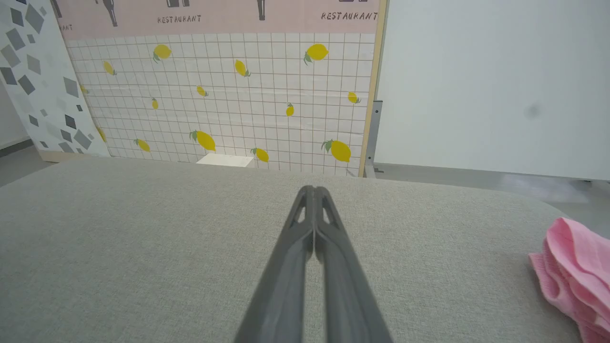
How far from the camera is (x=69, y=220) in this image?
0.32 metres

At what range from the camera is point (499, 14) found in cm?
76.8

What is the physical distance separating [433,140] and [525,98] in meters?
0.35

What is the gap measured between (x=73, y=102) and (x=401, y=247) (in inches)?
58.75

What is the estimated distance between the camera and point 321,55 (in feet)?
2.59

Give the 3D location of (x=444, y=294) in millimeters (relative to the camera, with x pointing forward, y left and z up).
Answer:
(226, -137, -122)

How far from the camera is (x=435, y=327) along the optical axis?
7.83 inches

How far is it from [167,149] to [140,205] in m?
0.86

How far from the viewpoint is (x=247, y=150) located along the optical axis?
1.02m

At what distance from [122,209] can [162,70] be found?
30.74 inches

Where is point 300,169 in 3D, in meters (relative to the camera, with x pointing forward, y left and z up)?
(0.994, 0.017, 0.003)

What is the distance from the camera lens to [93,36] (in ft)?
2.94

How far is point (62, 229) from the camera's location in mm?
307

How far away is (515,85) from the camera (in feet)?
2.80

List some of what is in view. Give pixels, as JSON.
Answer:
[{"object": "pink garment", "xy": [576, 271]}]

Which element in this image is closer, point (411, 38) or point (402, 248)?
point (402, 248)

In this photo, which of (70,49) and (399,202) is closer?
(399,202)

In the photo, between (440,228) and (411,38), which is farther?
(411,38)
